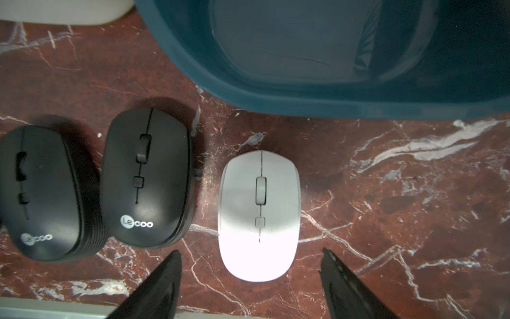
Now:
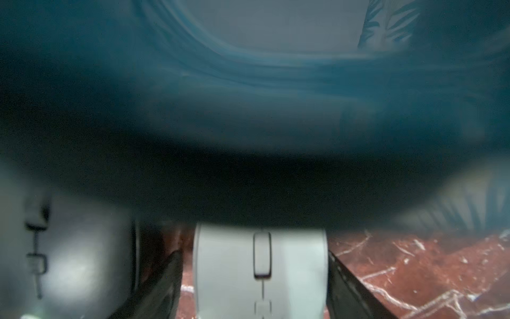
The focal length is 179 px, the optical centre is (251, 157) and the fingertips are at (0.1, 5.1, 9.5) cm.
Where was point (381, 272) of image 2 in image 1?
[343, 226]
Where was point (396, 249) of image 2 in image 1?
[352, 207]
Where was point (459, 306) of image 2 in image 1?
[403, 260]
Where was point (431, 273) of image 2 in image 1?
[379, 230]
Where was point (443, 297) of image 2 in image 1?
[390, 250]
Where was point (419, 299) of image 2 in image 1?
[372, 251]
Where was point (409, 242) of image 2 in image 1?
[360, 203]
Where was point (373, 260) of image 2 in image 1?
[337, 216]
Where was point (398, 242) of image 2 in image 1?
[352, 203]
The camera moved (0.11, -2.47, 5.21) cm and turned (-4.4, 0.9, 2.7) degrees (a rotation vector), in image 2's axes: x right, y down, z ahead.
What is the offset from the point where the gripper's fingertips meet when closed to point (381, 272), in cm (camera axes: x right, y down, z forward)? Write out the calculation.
Same point in image 1: (343, 226)
Lens distortion: small
Without the rotation = (343, 226) rotated by (4.4, -0.9, -2.7) degrees = (340, 206)
Shift in y = 206 - 272 = -66 px
Pixels from centre = 206 - 157 = 49 px
Depth = (focal length * move down - pixels from centre * move ahead) / shift = (179 * (-2.47) - 49 * 5.21) / (-66) = (-442.13 - 255.29) / (-66) = -697.42 / (-66) = 10.6 cm
Right of the camera ≈ 7.7 cm
Down from the camera ≈ 6.3 cm
Offset = (right, down, depth) - fingertips = (7.7, 6.3, 10.6) - (0.1, 5.1, 9.5) = (7.6, 1.2, 1.1) cm
If I closed now, would that point be between the fingertips? no
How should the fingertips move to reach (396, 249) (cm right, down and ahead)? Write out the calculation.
Same point in image 1: (352, 207)
Lens distortion: small
Without the rotation = (352, 207) rotated by (4.4, -0.9, -2.7) degrees = (349, 188)
Shift in y = 188 - 249 = -61 px
Pixels from centre = 188 - 157 = 31 px
Depth = (focal length * move down - pixels from centre * move ahead) / shift = (179 * (-2.47) - 31 * 5.21) / (-61) = (-442.13 - 161.51) / (-61) = -603.64 / (-61) = 9.9 cm
Right of the camera ≈ 8.1 cm
Down from the camera ≈ 4.7 cm
Offset = (right, down, depth) - fingertips = (8.1, 4.7, 9.9) - (0.1, 5.1, 9.5) = (8.0, -0.4, 0.4) cm
If I closed now, would that point be between the fingertips? no
